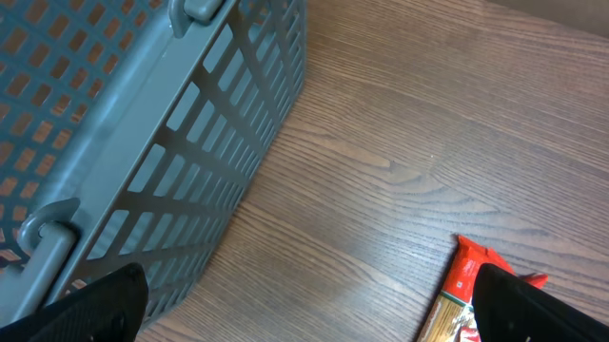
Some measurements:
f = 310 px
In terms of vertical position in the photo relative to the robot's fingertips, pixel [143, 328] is further down.
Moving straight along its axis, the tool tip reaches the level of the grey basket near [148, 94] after 1.8 in.
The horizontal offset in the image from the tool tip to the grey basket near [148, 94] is 2.3 in left.
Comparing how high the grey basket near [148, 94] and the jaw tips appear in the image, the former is higher.
